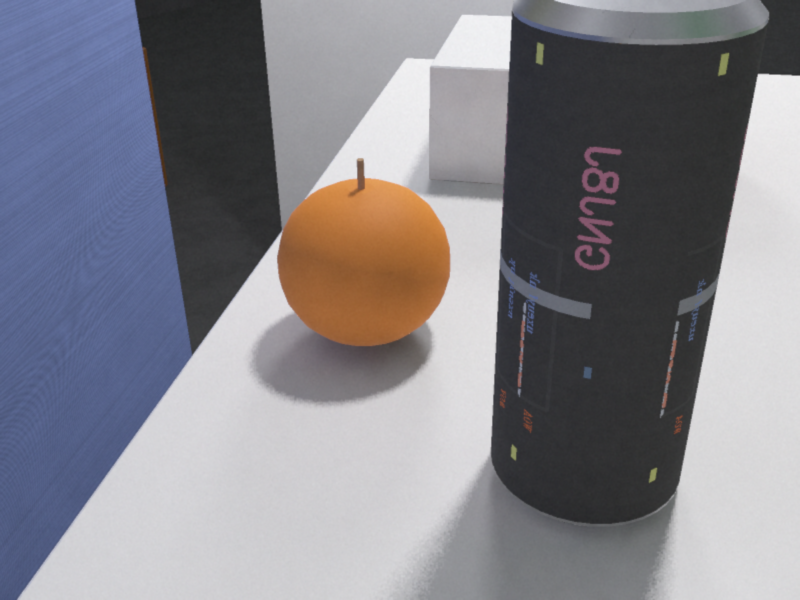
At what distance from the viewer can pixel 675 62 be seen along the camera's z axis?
0.171m

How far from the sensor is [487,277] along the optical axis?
0.355 m

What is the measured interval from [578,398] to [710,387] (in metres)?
0.097

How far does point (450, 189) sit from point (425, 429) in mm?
180

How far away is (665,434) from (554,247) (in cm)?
6.0

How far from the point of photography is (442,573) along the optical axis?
0.742 ft

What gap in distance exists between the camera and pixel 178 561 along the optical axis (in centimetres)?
23.1

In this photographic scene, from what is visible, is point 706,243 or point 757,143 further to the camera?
point 757,143

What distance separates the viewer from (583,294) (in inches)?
7.87

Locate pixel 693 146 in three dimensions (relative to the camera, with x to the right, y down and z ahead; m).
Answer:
(0.059, -0.031, 0.181)

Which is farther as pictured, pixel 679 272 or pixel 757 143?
pixel 757 143

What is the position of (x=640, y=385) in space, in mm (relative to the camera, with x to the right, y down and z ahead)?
(56, 20, 211)

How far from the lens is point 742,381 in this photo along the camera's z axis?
29.4 centimetres

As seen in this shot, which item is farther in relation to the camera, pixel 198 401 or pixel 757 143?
pixel 757 143

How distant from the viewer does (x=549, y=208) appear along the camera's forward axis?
0.640ft

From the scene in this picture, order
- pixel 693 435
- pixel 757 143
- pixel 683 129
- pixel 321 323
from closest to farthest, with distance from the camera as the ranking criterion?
pixel 683 129
pixel 693 435
pixel 321 323
pixel 757 143

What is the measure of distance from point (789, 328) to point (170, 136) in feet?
8.075

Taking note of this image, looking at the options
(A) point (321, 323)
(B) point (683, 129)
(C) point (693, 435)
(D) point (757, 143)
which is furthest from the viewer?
(D) point (757, 143)

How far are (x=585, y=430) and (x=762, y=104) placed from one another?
1.249ft

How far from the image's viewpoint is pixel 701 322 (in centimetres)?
21.1

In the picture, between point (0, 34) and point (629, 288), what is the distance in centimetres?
44.3

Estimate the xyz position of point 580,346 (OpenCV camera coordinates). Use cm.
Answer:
(4.2, 1.1, 20.7)

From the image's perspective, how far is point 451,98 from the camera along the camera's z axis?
0.415 metres
